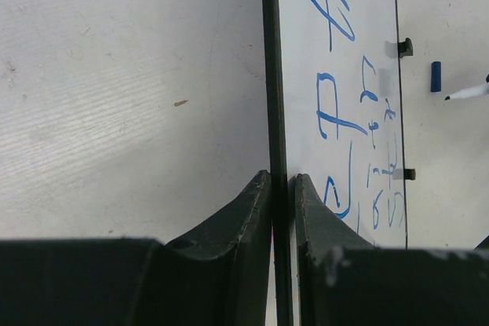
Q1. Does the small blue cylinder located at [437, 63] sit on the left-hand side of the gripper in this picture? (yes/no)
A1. No.

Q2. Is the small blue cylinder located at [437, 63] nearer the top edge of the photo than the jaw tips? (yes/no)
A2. Yes.

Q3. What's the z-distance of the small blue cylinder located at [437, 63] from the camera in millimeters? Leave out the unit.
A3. 453

